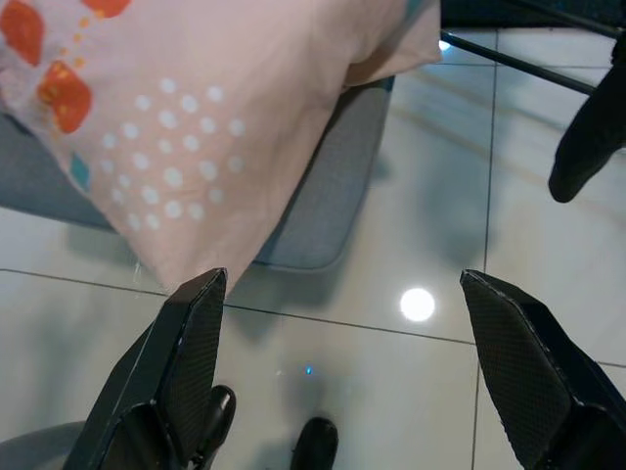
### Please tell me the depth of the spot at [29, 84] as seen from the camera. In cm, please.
38.5 cm.

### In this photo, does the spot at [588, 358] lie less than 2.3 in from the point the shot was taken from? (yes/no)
No

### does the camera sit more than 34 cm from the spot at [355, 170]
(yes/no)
Yes

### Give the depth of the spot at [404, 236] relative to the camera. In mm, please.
It's about 837 mm away.

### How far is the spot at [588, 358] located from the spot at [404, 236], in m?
Roughly 0.774 m in a straight line.

